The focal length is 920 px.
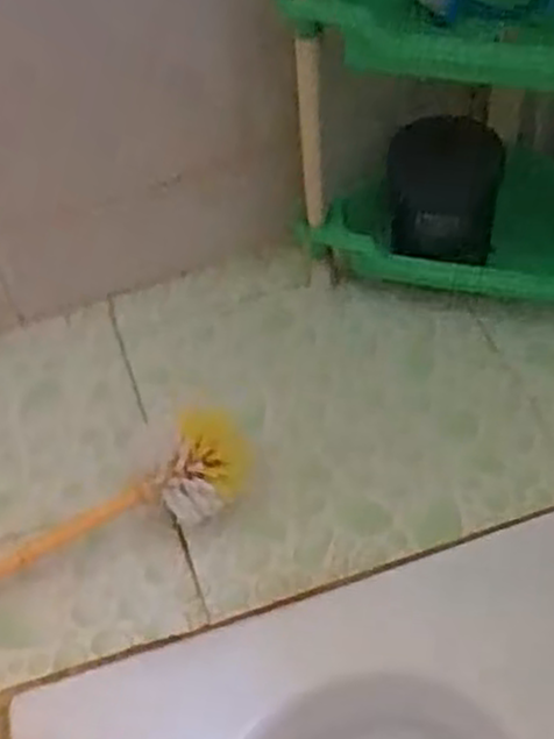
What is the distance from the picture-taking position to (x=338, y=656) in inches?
24.31

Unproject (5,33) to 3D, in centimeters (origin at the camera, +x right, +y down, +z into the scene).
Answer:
(-19.7, -24.3, 70.4)

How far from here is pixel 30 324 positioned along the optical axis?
921mm

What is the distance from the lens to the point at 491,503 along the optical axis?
0.692 meters

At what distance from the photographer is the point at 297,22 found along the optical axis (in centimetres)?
71.4

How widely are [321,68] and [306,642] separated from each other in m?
0.449

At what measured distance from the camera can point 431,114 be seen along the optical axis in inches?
31.42

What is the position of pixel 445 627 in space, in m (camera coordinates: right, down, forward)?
(0.118, 0.182, 0.630)

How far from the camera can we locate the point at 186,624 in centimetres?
63.8

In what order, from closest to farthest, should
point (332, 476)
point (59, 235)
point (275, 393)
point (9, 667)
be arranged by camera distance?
1. point (9, 667)
2. point (332, 476)
3. point (275, 393)
4. point (59, 235)

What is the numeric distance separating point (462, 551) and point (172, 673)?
0.225m

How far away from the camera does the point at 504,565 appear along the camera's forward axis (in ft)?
2.146

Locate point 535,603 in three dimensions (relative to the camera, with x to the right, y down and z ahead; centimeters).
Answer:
(18.5, 16.7, 63.5)

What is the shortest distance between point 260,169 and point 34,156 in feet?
0.647

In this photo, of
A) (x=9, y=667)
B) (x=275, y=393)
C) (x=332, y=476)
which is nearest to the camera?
(x=9, y=667)

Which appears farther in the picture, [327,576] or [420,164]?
[420,164]

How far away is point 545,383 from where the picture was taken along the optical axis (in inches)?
30.74

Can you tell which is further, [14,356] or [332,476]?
[14,356]

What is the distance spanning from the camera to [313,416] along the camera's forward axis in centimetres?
78.2

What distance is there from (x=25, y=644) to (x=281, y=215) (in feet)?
1.507

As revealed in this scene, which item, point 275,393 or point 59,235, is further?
point 59,235

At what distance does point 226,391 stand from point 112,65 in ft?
0.902

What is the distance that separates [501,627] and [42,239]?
547 mm
